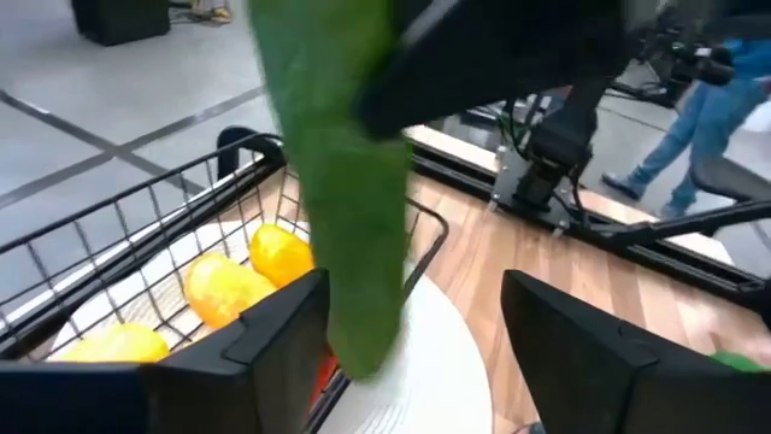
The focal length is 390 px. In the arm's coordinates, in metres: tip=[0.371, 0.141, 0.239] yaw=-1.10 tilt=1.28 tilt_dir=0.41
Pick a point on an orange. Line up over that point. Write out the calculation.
Orange: at (280, 252)
Going straight down, the gripper lands: below the picture
Error right in the picture: about -0.079 m
Error up in the picture: about 0.213 m
Picture right, in the arm's axes = (cos(yaw), sin(yaw)) = (cos(-1.10), sin(-1.10)) = (0.454, -0.891)
Picture up, in the arm's axes = (-sin(yaw), cos(yaw)) = (0.891, 0.454)
Move = error right * picture right + error up * picture up = -0.079 * (0.454, -0.891) + 0.213 * (0.891, 0.454) = (0.154, 0.167) m
Target = tip + move = (0.371, 0.141) + (0.154, 0.167) = (0.525, 0.308) m
Length of the move = sqrt(0.154^2 + 0.167^2) = 0.227 m
Lined up already (within 0.02 m)? 0.227 >= 0.02, so no
